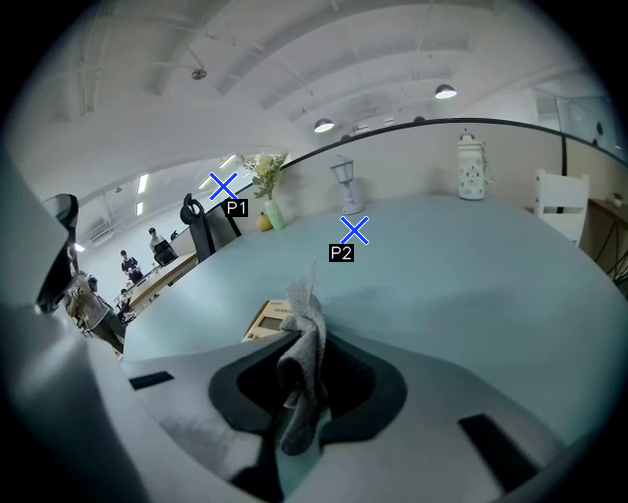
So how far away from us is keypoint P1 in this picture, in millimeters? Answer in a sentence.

It's 4744 millimeters away.

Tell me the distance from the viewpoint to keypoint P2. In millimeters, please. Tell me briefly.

Estimated at 345 millimeters.

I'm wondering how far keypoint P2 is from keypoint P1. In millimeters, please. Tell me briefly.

~6154 millimeters

